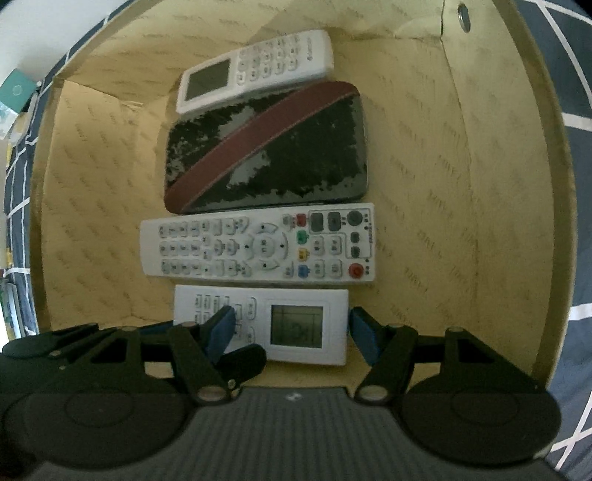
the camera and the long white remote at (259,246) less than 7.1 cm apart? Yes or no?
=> No
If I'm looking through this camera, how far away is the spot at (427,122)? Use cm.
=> I'd estimate 14.8 cm.
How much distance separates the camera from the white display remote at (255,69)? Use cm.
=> I'd say 16.3 cm.
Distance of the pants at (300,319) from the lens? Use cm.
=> The camera can't see the pants from here.
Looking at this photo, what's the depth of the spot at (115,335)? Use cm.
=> The camera is 7.5 cm from the spot at (115,335).
